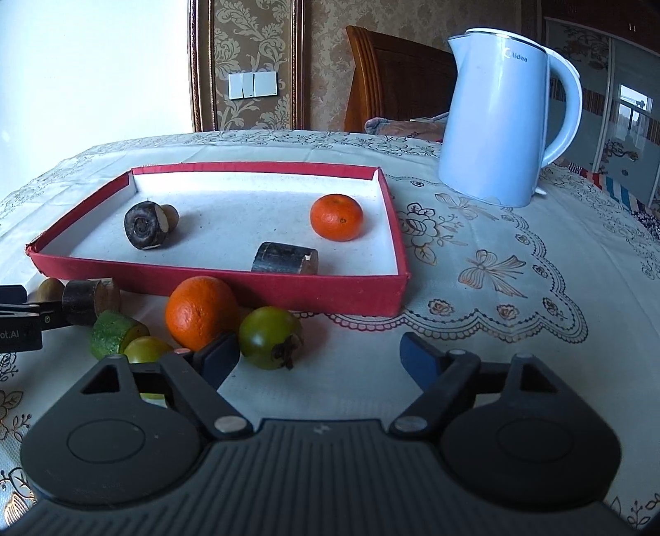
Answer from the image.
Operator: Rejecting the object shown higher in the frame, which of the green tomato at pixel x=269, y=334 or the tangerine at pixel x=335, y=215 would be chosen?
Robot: the green tomato
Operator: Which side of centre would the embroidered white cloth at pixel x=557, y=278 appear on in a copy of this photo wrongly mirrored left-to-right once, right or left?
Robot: left
